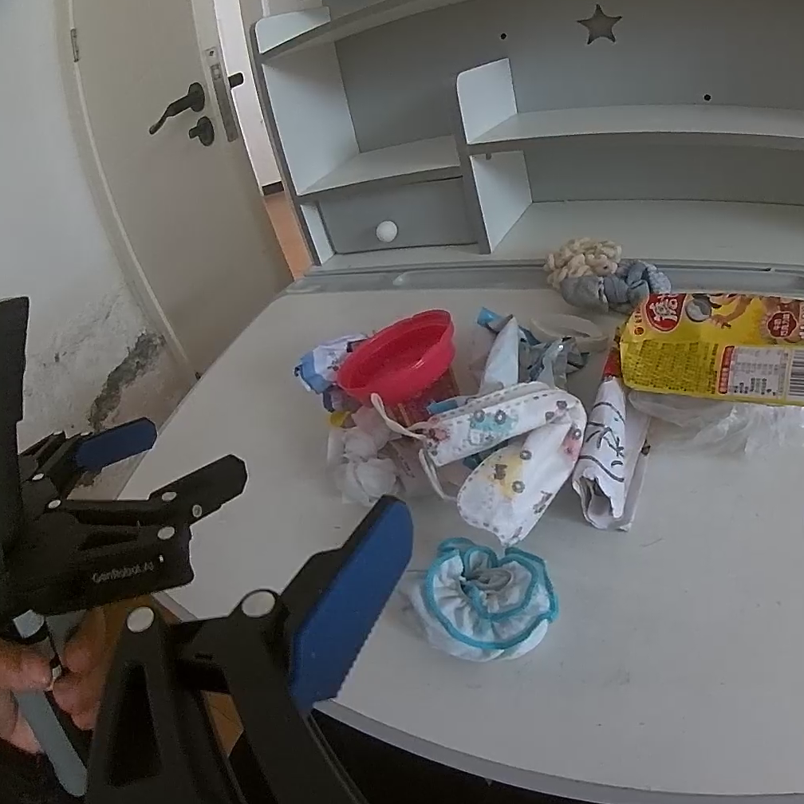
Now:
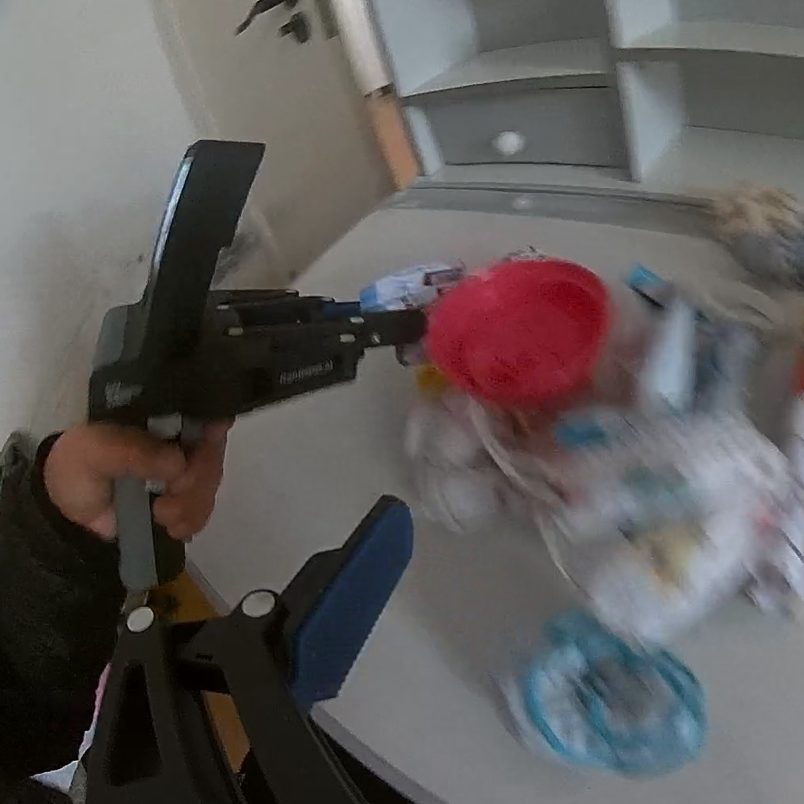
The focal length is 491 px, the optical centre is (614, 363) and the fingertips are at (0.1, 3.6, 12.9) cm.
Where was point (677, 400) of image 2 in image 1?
[507, 382]
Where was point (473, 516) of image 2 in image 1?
[380, 492]
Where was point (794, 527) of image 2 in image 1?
[602, 453]
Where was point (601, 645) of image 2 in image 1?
[475, 553]
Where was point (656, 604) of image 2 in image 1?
[503, 506]
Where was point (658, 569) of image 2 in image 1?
[501, 482]
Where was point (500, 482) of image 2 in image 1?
[398, 467]
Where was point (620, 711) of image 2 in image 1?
[493, 595]
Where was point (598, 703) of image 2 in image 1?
[476, 591]
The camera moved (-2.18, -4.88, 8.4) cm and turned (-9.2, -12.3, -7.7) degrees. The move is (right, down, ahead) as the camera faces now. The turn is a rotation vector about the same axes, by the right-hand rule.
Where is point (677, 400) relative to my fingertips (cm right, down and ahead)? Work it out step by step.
Match in image 1: (507, 382)
Lens distortion: small
With the camera's turn undone = (507, 382) rotated by (9.2, 12.3, 7.7) degrees = (617, 296)
Shift in y = 296 - 400 = -104 px
Pixels from centre = 296 - 363 = -67 px
Depth = (focal length × move down - pixels from centre × move ahead) / shift = (491 × (-4.88) - (-67) × 8.4) / (-104) = (-2396.08 - (-562.8)) / (-104) = -1833.28 / (-104) = 17.6 cm
Right of the camera = (x - centre x) × depth / focal length = (677 - 614) × 17.6 / 491 = 2.3 cm
Down from the camera = (y - centre y) × depth / focal length = (400 - 363) × 17.6 / 491 = 1.3 cm
From the fingertips = (right, down, depth) - fingertips = (2.3, 1.3, 17.6) - (0.1, 3.6, 12.9) = (2.2, -2.3, 4.7) cm
Between the fingers? no
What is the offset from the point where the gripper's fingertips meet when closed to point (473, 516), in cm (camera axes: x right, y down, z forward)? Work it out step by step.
Match in image 1: (380, 492)
Lens distortion: large, but it has little effect on this depth
With the camera's turn undone = (380, 492) rotated by (9.2, 12.3, 7.7) degrees = (494, 382)
Shift in y = 382 - 516 = -134 px
Pixels from centre = 382 - 363 = 19 px
Depth = (focal length × move down - pixels from centre × move ahead) / shift = (491 × (-4.88) - 19 × 8.4) / (-134) = (-2396.08 - 159.6) / (-134) = -2555.68 / (-134) = 19.1 cm
Right of the camera ≈ -5.9 cm
Down from the camera ≈ 6.4 cm
From the fingertips = (right, down, depth) - fingertips = (-5.9, 6.4, 19.1) - (0.1, 3.6, 12.9) = (-6.0, 2.8, 6.2) cm
Between the fingers? no
